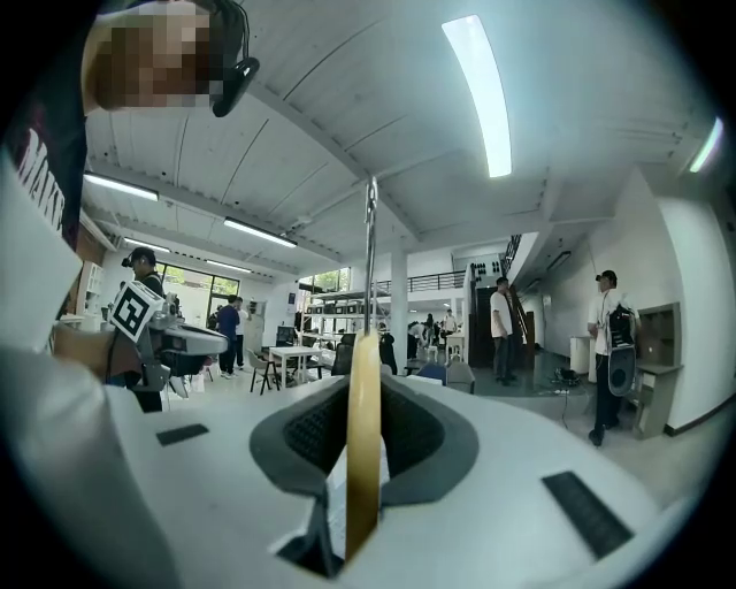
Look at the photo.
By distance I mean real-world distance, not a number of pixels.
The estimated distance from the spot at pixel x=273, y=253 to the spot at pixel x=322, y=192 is 256 cm.
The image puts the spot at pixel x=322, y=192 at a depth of 197 cm.
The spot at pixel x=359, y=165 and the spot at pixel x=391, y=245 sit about 174 cm from each other.
